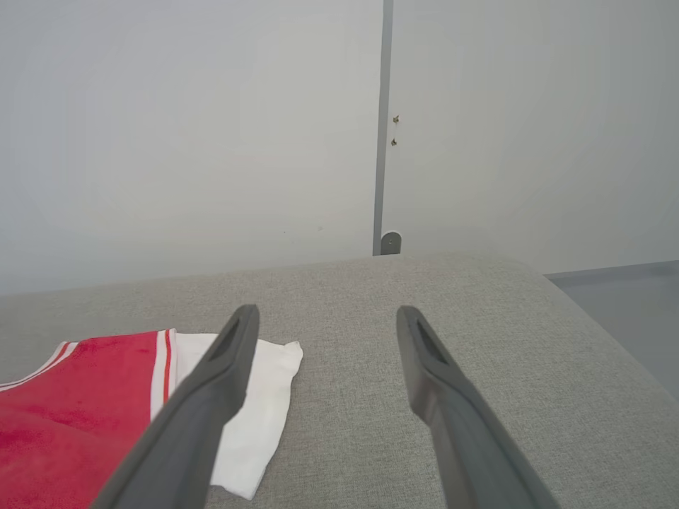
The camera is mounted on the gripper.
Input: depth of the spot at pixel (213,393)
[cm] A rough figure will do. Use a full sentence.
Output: The spot at pixel (213,393) is at a depth of 8 cm.
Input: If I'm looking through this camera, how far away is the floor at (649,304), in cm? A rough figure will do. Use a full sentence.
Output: The range from the camera to the floor at (649,304) is 86 cm.
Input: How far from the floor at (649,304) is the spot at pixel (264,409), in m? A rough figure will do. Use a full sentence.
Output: distance from the spot at pixel (264,409) to the floor at (649,304) is roughly 1.00 m
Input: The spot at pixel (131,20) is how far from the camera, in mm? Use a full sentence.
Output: The spot at pixel (131,20) lies at roughly 413 mm from the camera.
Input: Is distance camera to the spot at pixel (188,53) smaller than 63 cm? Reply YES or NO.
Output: YES
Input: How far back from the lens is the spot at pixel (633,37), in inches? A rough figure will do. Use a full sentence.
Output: From the lens, the spot at pixel (633,37) is about 23 in away.
